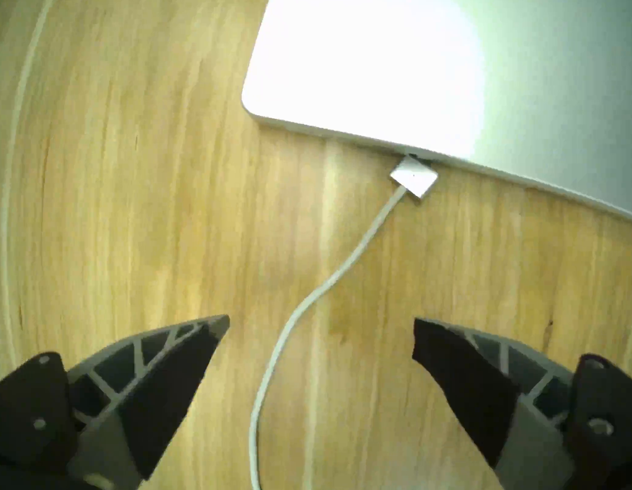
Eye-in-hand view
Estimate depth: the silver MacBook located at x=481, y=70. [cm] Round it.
11 centimeters.
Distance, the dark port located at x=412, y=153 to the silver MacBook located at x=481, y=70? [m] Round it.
0.04 meters.
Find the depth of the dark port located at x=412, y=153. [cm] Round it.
12 centimeters.
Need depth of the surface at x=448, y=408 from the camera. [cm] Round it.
13 centimeters.
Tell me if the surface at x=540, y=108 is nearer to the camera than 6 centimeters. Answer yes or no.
No.
